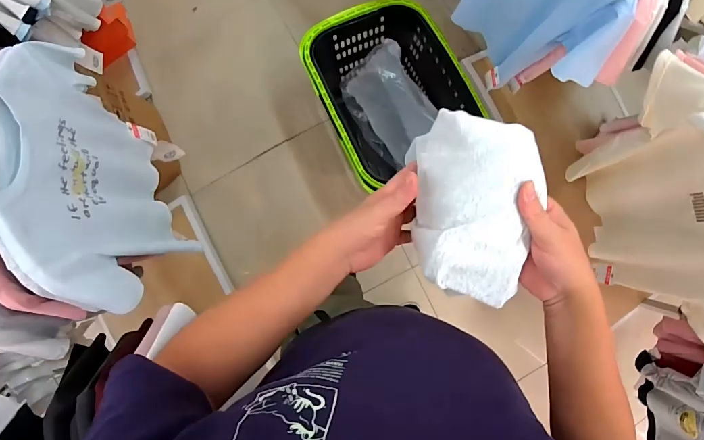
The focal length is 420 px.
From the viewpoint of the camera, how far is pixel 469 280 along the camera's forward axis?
0.391 metres

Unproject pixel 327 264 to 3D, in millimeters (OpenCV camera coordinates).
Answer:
(-25, 45, 420)

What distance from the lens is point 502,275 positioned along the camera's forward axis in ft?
1.226

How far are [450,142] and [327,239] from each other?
6.06 inches

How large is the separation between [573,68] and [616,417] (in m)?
0.532

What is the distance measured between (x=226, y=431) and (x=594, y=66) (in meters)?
0.699

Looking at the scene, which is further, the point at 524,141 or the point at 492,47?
the point at 492,47

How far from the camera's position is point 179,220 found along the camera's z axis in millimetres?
1341

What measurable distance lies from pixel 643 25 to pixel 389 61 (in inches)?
31.98

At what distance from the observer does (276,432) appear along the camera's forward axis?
236 mm

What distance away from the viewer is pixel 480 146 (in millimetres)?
359

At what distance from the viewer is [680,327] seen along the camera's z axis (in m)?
0.743

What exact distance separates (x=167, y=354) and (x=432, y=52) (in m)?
1.007

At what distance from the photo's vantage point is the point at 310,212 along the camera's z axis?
143.1 centimetres

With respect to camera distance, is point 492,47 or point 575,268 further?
point 492,47

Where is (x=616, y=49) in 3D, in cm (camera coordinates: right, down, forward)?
(40.9, -27.1, 51.0)

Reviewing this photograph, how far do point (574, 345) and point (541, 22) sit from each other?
580mm

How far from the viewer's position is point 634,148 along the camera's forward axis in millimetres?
644

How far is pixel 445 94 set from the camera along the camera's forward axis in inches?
44.31

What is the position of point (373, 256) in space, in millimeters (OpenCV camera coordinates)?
(24, 41, 467)
